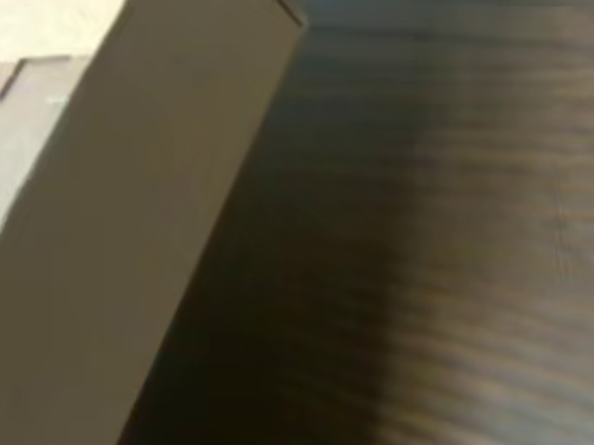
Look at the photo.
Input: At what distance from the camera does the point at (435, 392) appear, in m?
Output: 0.183 m.
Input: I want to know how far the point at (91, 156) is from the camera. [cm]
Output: 12.2 cm.
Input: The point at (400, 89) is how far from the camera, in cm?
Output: 20.8 cm.
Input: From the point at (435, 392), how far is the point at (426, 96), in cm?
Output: 8.4 cm.
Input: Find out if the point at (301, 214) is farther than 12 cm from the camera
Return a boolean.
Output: True
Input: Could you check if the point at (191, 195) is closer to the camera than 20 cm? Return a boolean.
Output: True
